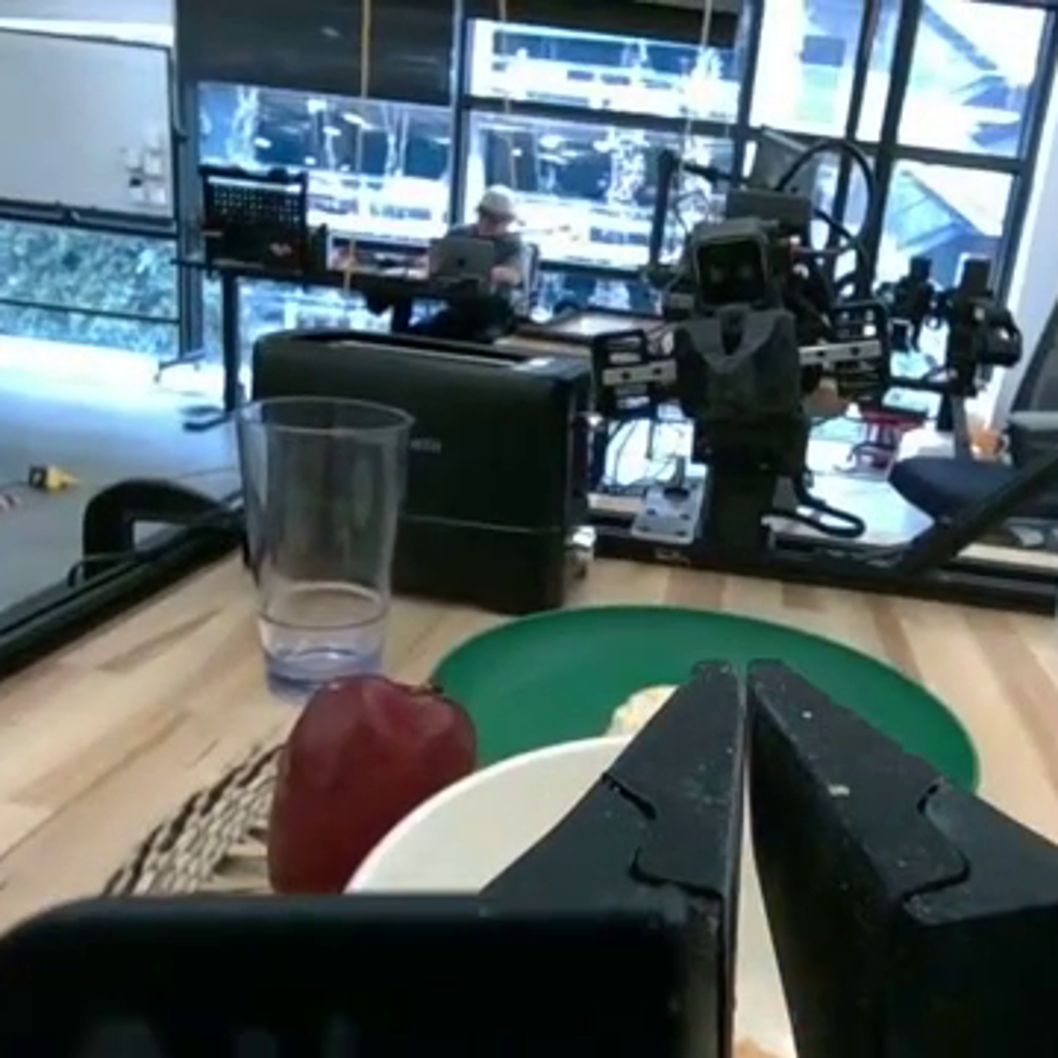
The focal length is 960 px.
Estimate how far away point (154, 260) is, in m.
4.530
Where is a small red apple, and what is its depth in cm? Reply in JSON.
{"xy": [380, 747], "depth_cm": 31.8}
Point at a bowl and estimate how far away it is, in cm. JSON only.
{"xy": [477, 824], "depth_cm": 26.1}
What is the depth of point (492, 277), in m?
4.065
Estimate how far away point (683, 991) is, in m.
0.036
